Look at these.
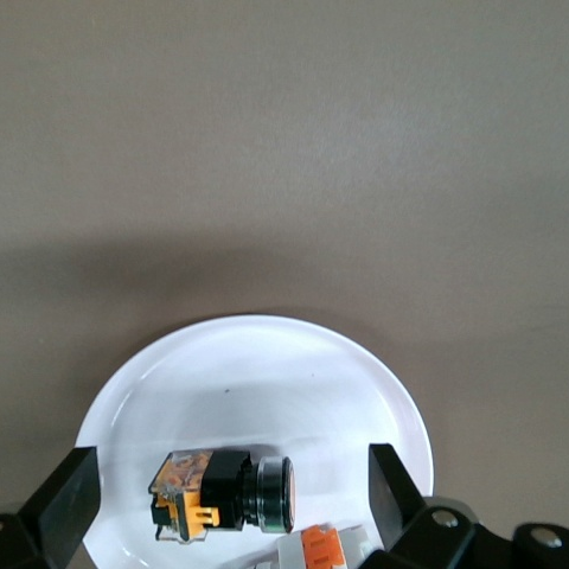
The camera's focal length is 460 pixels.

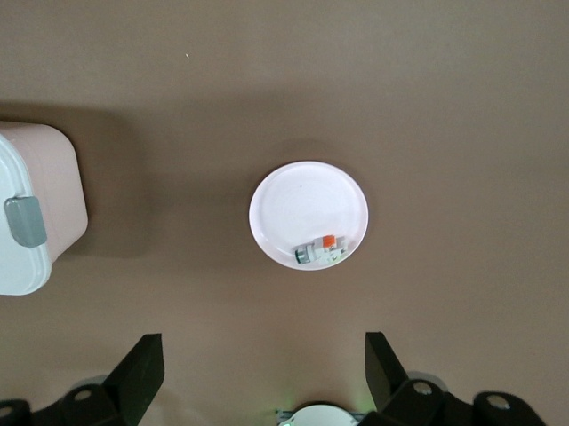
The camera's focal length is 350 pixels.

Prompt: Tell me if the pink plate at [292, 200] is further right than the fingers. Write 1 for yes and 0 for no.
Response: 1

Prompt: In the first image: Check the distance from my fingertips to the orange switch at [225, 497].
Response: 2.5 in.

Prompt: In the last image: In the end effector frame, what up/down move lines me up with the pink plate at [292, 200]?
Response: Up by 1.5 in.

